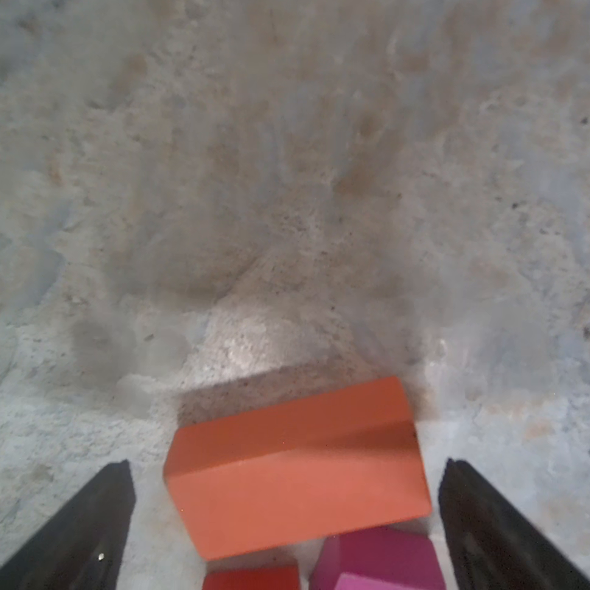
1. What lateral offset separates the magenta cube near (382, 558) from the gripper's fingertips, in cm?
right 2.7
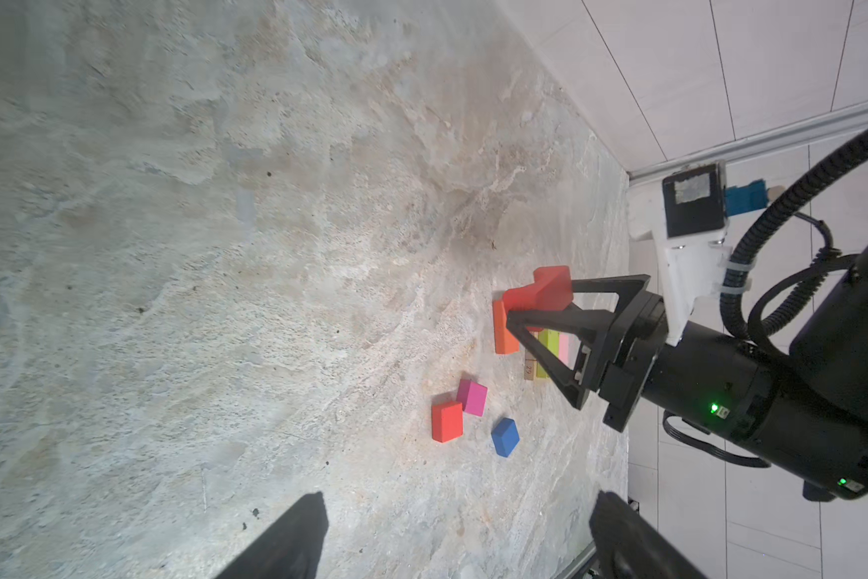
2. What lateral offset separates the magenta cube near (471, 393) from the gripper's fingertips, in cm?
right 1.6
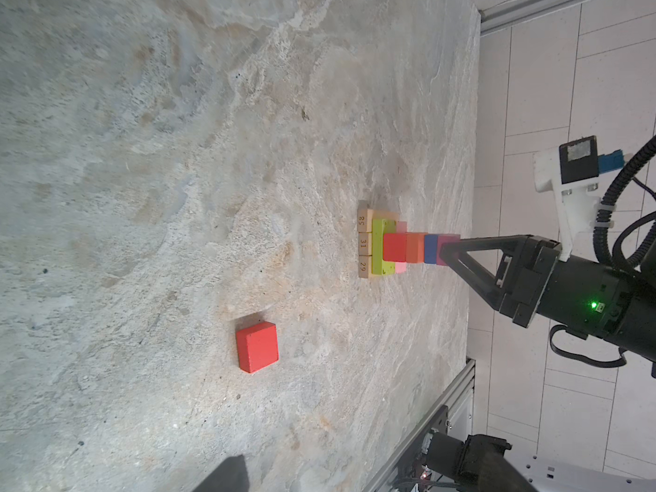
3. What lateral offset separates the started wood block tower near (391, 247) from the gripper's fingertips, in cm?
right 3.4
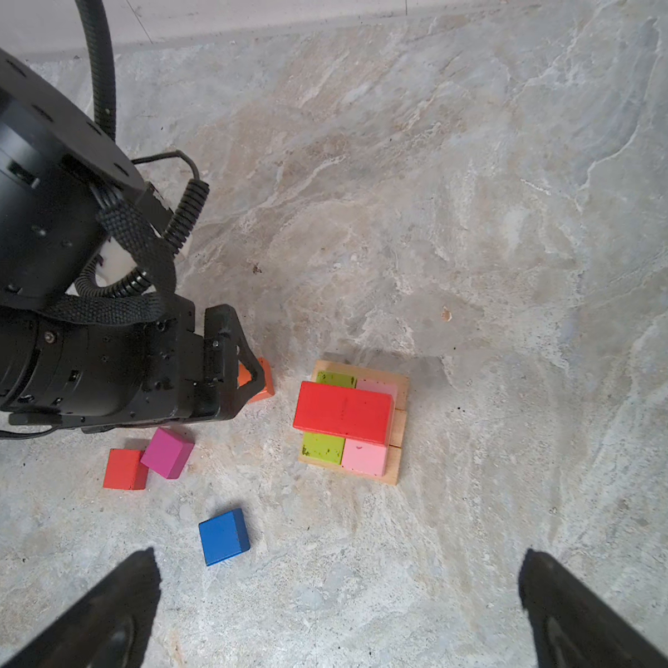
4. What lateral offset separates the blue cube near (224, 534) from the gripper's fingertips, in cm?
left 8.1
